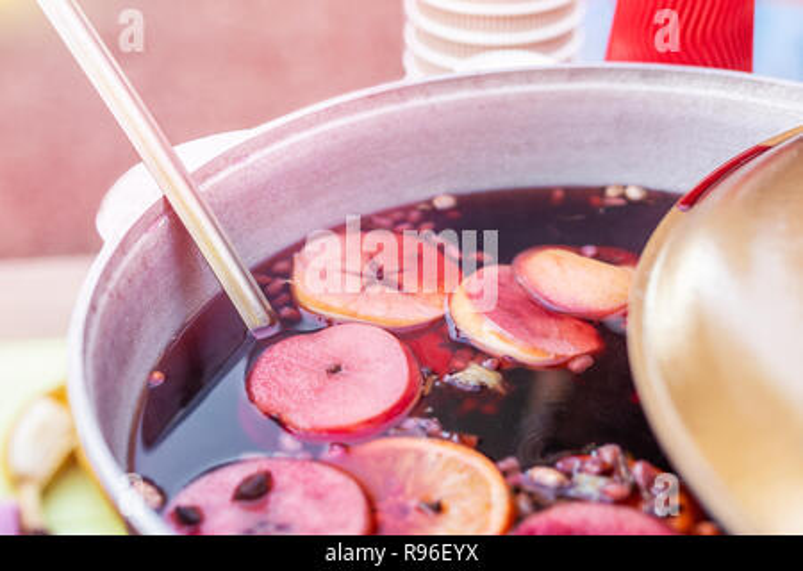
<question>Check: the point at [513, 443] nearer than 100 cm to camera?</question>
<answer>yep</answer>
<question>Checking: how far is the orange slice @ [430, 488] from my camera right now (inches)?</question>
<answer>Seen from the camera, the orange slice @ [430, 488] lies at a depth of 17.7 in.</answer>
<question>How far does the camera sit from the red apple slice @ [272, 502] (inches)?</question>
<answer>The camera sees the red apple slice @ [272, 502] at a depth of 17.4 in.</answer>
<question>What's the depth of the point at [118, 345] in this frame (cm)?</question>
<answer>From the lens, the point at [118, 345] is about 47.5 cm away.</answer>
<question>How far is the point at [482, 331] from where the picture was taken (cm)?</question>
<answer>The depth of the point at [482, 331] is 51.1 cm.</answer>
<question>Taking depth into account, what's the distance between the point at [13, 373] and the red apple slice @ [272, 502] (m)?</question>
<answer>The segment joining the point at [13, 373] and the red apple slice @ [272, 502] has a length of 0.113 m.</answer>
